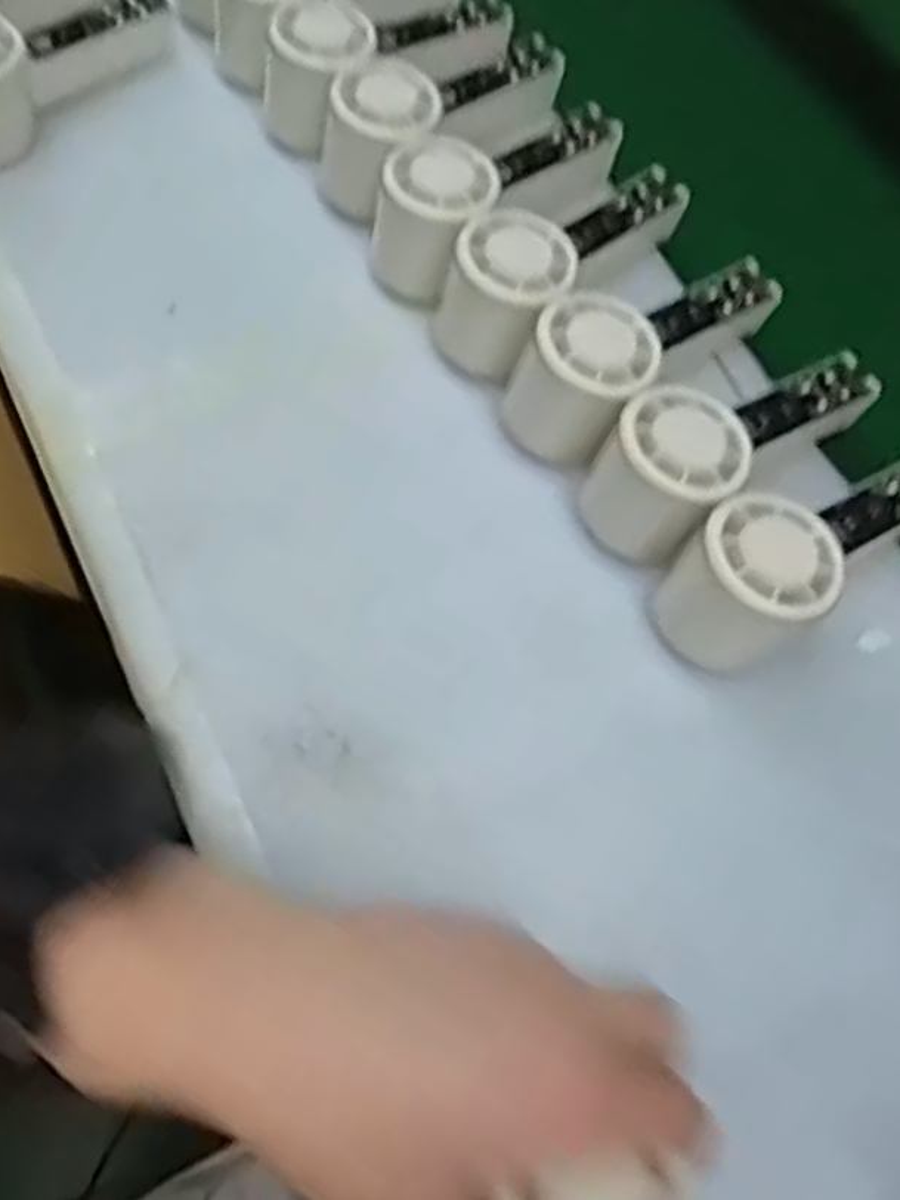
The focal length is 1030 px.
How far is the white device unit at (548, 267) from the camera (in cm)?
51.0
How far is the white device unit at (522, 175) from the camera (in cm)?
52.9
